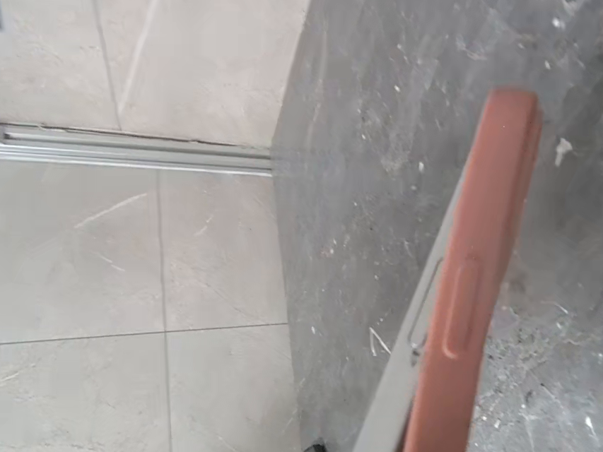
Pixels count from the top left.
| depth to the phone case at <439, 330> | 8 cm. |
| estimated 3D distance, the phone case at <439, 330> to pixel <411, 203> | 27 cm. |
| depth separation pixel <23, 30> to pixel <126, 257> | 14 cm. |
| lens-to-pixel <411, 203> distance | 34 cm. |
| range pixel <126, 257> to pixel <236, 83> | 31 cm. |
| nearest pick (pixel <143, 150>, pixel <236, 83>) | Pixel <236, 83>. |
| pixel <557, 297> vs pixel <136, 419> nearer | Pixel <557, 297>. |
